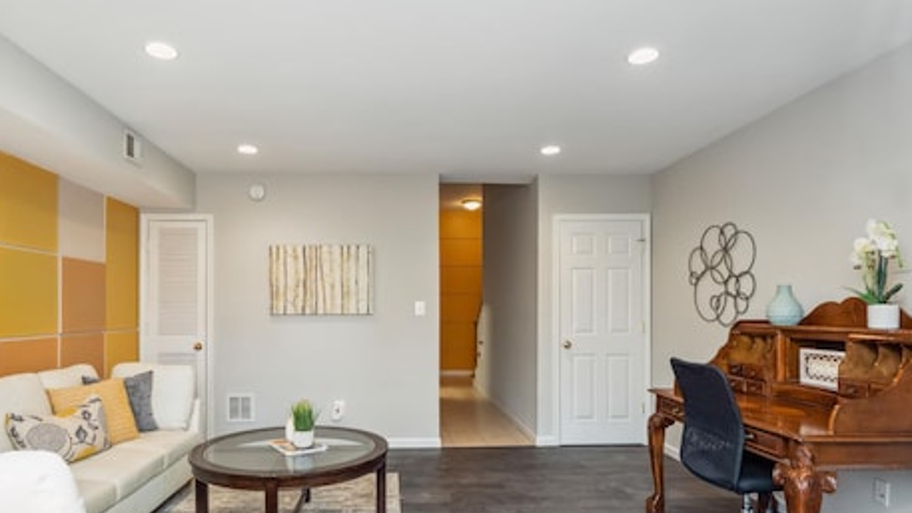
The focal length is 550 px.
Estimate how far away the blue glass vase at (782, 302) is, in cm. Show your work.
Edges: (785, 283), (785, 326)
True size ≈ 23.3 cm
Size in the image = 326 - 283 = 43 px
Depth = focal length × true size / size in the image = 550 × 23.3 / 43 = 298.0 cm
